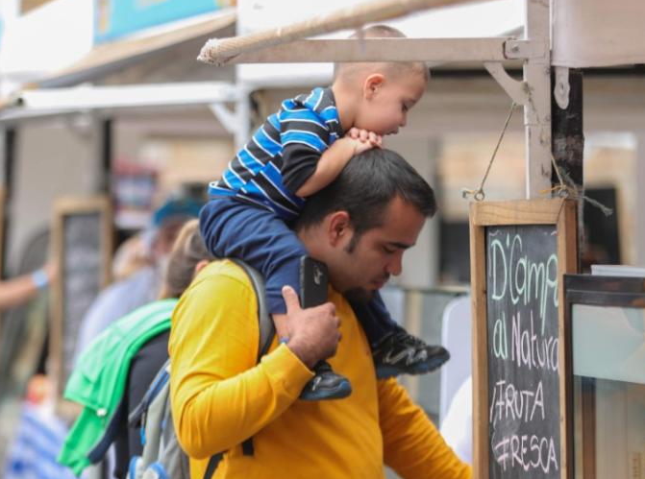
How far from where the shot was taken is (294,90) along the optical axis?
371 inches

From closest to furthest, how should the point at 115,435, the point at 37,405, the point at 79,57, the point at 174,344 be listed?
the point at 174,344 → the point at 115,435 → the point at 79,57 → the point at 37,405

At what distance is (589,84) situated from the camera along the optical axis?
10.9 meters

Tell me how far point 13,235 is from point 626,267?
48.2 feet

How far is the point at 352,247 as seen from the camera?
5832mm

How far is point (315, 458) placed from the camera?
581 centimetres

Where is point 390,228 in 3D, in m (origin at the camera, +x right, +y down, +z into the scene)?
(0.14, -0.02, 5.78)

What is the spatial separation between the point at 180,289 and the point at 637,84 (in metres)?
3.61

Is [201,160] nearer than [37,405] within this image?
No

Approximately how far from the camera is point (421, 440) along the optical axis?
22.3 ft

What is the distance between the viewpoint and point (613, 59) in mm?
5712

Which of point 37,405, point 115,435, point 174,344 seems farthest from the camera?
point 37,405

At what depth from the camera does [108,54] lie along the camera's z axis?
37.3ft

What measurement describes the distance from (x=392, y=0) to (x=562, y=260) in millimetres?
1240

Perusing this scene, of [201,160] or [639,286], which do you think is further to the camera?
[201,160]

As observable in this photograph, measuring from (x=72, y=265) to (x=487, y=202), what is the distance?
9.28m

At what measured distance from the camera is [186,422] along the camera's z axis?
5456 mm

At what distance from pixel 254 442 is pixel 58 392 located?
8917 mm

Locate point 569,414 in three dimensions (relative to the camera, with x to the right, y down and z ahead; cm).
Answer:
(48, 34, 534)

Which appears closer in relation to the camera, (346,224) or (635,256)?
(346,224)

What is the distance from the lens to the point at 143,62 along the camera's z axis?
38.6 ft

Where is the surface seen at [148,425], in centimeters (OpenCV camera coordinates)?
(-42, 45, 667)

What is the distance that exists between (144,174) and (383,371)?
39.6 feet
